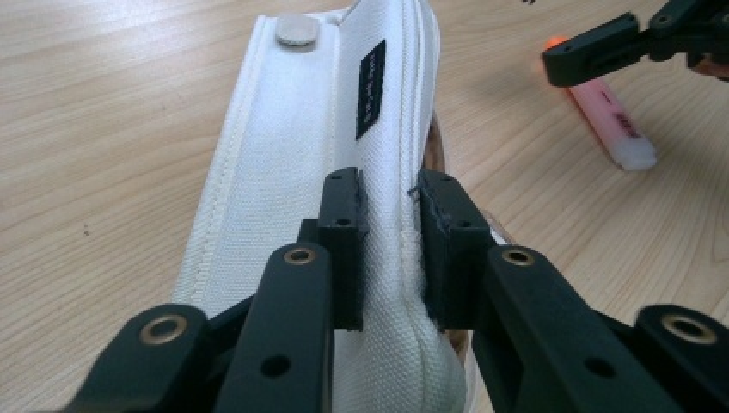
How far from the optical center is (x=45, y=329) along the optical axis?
0.141m

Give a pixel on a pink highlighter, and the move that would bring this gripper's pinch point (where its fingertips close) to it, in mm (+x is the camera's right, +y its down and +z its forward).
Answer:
(612,124), offset (155, -56, 134)

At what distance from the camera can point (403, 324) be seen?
0.088 m

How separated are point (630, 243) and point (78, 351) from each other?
0.272m

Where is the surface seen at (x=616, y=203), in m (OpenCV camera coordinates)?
(0.154, -0.002, 0.226)

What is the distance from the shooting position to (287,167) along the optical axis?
18.5cm

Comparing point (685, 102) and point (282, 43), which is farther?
point (685, 102)

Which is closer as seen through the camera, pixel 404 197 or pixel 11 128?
pixel 404 197

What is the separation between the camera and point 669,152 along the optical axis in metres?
0.262

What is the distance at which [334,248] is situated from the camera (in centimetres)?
8.4

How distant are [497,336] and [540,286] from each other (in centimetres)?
1.5

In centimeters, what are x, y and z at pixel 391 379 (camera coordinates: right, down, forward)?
(0.6, 3.9, 8.5)

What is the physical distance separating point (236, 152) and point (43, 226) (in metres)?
0.088

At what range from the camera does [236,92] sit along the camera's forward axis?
210 mm

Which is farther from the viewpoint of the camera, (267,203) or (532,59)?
(532,59)

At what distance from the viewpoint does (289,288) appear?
0.067m

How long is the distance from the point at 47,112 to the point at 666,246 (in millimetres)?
348

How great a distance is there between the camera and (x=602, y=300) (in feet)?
0.622
